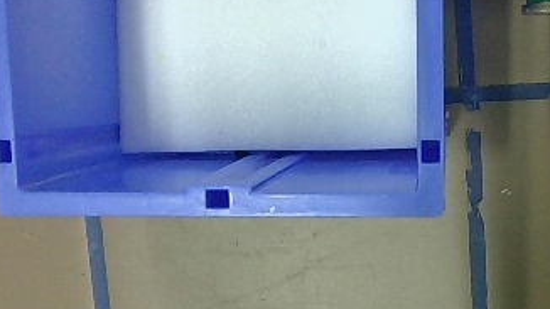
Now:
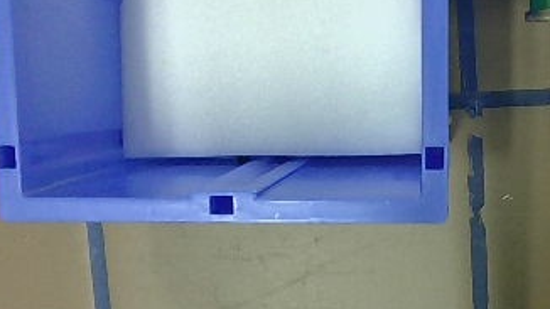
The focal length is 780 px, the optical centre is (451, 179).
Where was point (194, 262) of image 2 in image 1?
[193, 257]
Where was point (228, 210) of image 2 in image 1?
[224, 204]
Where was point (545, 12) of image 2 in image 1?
[542, 5]
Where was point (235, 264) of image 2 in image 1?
[233, 259]
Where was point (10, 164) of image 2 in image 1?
[6, 159]
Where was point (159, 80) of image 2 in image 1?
[156, 75]
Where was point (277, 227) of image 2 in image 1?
[275, 222]
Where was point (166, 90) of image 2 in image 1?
[163, 85]
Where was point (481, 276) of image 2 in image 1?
[480, 270]
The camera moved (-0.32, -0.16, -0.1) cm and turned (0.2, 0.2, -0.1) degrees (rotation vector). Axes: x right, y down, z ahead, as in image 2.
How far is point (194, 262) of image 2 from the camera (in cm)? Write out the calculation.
Match in image 1: (193, 257)
Lens distortion: small
Corrected for the turn = (193, 257) rotated by (-0.2, -0.2, 0.1) degrees = (190, 259)
Disparity in x = 190 - 194 = -4 px, too small to triangulate
Depth ≈ 49.9 cm
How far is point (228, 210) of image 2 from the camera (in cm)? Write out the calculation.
Match in image 1: (224, 204)
Lens distortion: small
Corrected for the turn = (224, 204) rotated by (-0.2, -0.2, 0.1) degrees = (221, 206)
Disparity in x = 221 - 228 = -7 px, too small to triangulate
Depth ≈ 34.9 cm
